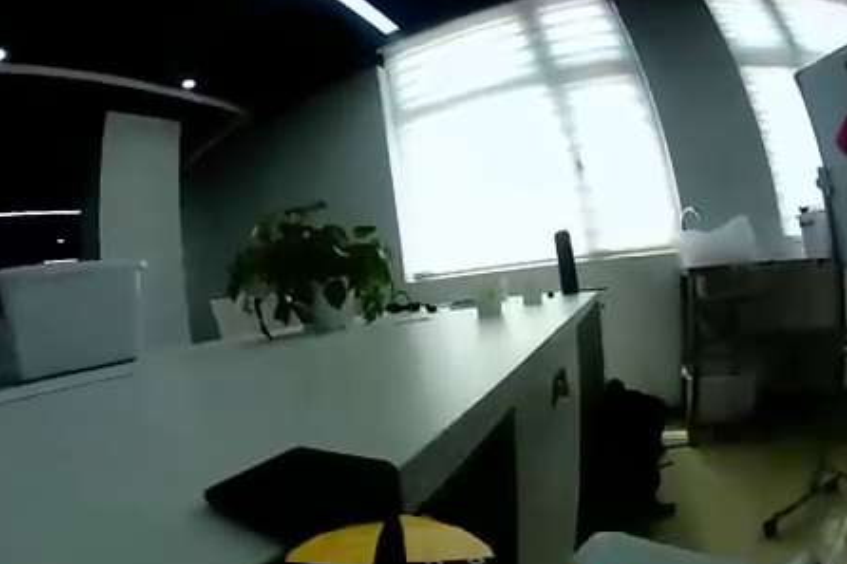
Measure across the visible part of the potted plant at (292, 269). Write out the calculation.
Real size ≈ 40.5 cm
Endpoints: (230, 277), (388, 257)
Apparent size = √((388 - 230)² + (277 - 257)²) = 159 px
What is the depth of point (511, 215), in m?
2.199
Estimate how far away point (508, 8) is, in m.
1.963
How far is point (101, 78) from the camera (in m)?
1.889
